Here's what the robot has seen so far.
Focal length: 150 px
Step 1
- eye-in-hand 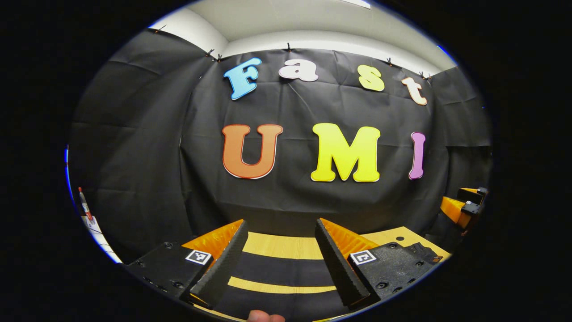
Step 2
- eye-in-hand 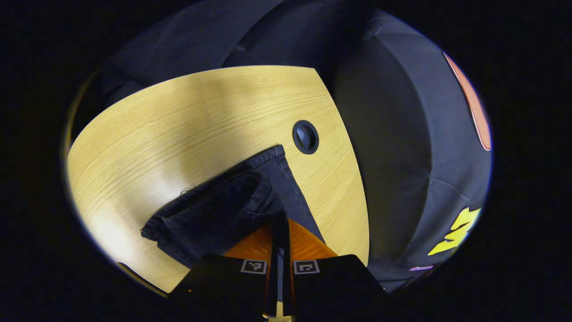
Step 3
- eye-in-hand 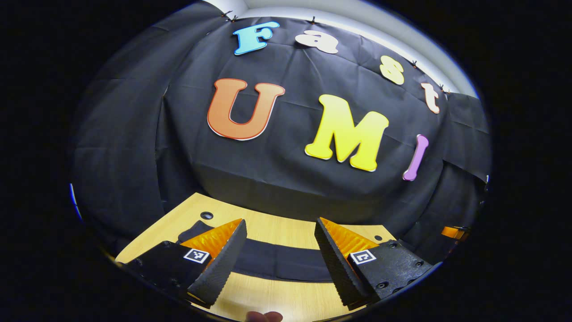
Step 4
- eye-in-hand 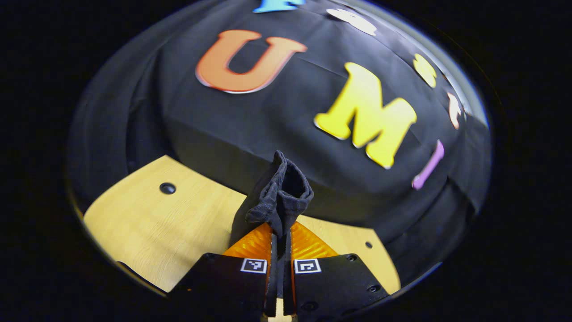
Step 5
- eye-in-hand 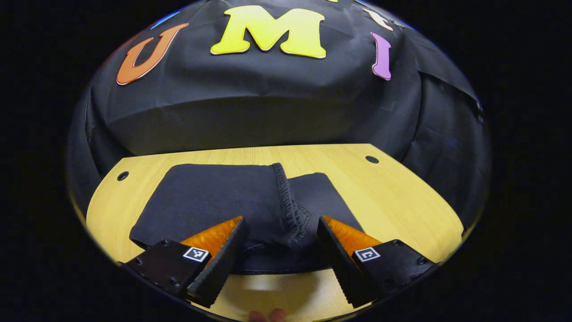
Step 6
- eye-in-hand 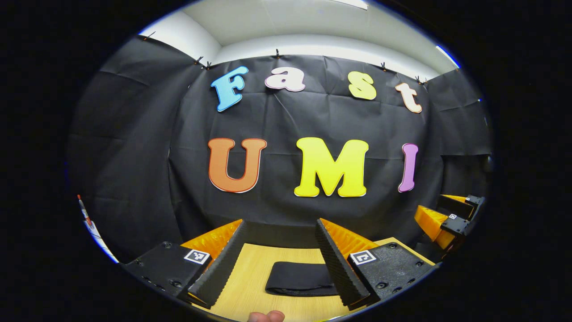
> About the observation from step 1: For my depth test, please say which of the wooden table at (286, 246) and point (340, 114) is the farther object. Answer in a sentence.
Depth comparison of the wooden table at (286, 246) and point (340, 114): the farther is point (340, 114).
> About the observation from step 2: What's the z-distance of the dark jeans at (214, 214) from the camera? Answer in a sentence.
The distance between the lens and the dark jeans at (214, 214) is 11.8 centimetres.
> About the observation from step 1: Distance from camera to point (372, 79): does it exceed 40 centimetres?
Yes.
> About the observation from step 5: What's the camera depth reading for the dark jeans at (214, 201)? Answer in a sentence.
Judging by eye, the dark jeans at (214, 201) are 22.1 centimetres from the camera.
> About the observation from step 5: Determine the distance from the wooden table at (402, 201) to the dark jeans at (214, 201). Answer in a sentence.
The distance of the wooden table at (402, 201) from the dark jeans at (214, 201) is about 44.2 centimetres.
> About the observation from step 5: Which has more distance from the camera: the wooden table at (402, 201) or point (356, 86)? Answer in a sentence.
Of point (356, 86) and the wooden table at (402, 201), the more remote from the camera is point (356, 86).
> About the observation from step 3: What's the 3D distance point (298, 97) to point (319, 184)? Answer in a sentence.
A straight line from point (298, 97) to point (319, 184) would be 43.0 centimetres long.
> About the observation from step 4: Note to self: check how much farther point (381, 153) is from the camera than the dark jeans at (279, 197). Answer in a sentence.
The depth of point (381, 153) minus the depth of the dark jeans at (279, 197) comes out to 34.8 centimetres.
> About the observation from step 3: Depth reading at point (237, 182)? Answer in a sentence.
The distance between the lens and point (237, 182) is 60.5 centimetres.
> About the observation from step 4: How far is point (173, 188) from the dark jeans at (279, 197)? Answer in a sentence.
Going straight from point (173, 188) to the dark jeans at (279, 197) covers 44.8 centimetres.
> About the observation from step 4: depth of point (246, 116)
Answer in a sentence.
Along the camera's viewing axis, point (246, 116) is 39.8 centimetres out.
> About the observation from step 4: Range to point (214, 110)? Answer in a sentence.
Measured from the camera, point (214, 110) is 38.3 centimetres away.
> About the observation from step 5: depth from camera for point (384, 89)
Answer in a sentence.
Along the camera's viewing axis, point (384, 89) is 42.7 centimetres out.
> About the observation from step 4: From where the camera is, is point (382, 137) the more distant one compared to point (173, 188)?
Yes.
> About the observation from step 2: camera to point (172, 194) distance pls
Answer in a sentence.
Relative to the camera, point (172, 194) sits at a depth of 10.0 centimetres.
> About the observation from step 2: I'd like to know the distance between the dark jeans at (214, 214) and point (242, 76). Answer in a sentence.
The Euclidean distance from the dark jeans at (214, 214) to point (242, 76) measures 19.5 centimetres.
